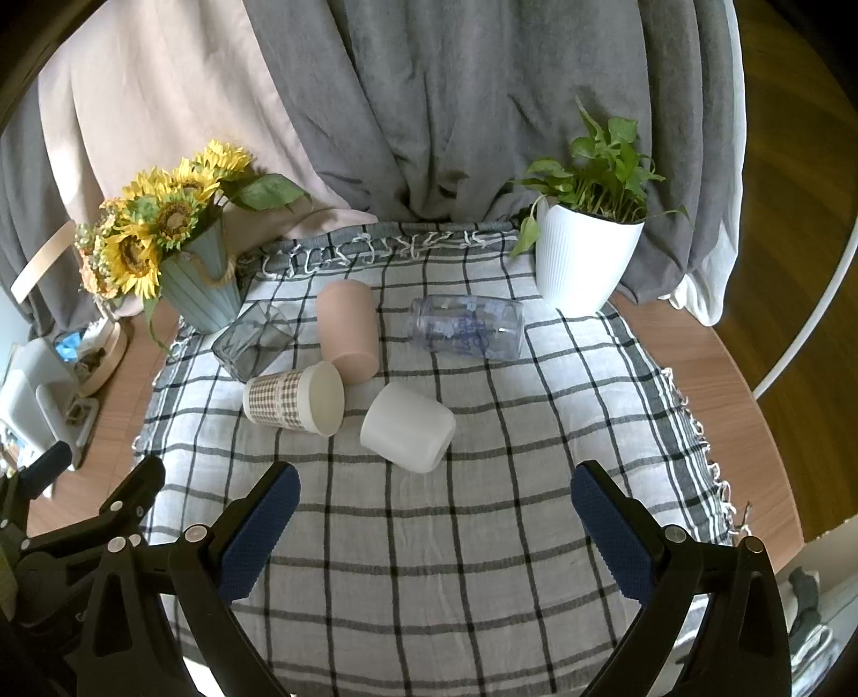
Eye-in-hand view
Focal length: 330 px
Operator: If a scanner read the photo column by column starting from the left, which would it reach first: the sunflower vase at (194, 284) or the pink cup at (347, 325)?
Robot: the sunflower vase
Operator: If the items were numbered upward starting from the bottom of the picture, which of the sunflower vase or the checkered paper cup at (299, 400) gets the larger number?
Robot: the sunflower vase
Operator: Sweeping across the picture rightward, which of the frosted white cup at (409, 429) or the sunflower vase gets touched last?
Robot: the frosted white cup
